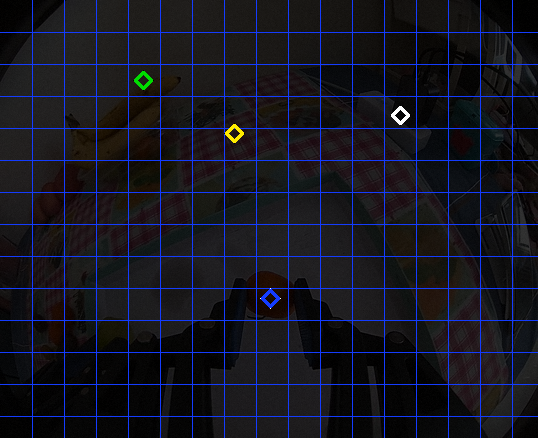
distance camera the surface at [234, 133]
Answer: approx. 252 millimeters
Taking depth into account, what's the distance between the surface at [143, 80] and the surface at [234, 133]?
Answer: approx. 245 millimeters
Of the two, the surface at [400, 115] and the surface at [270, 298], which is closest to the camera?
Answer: the surface at [270, 298]
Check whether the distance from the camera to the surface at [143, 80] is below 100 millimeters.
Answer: no
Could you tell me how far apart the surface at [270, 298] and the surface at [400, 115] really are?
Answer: approx. 264 millimeters
